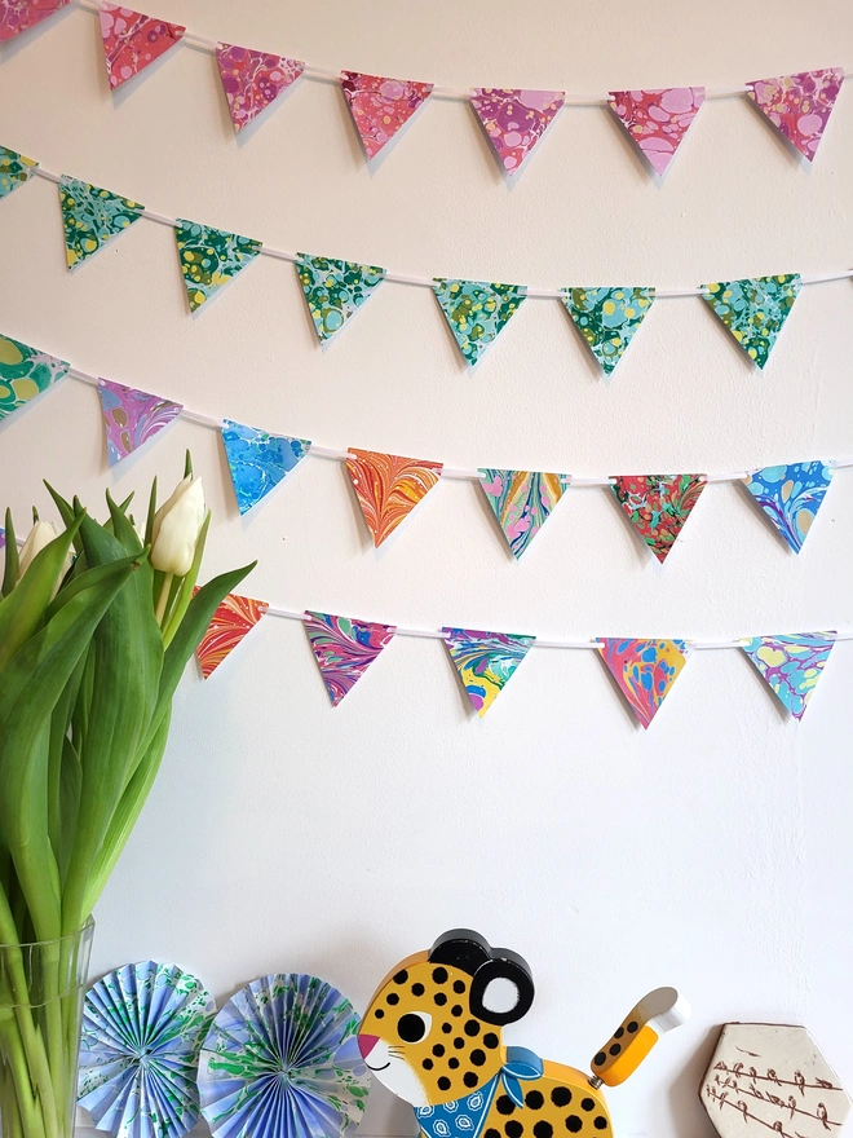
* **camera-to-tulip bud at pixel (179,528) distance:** 0.666 m
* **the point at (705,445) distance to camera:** 0.837 m
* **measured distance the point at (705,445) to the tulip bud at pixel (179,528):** 0.372 m
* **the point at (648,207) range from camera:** 0.834 m
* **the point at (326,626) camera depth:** 0.824 m
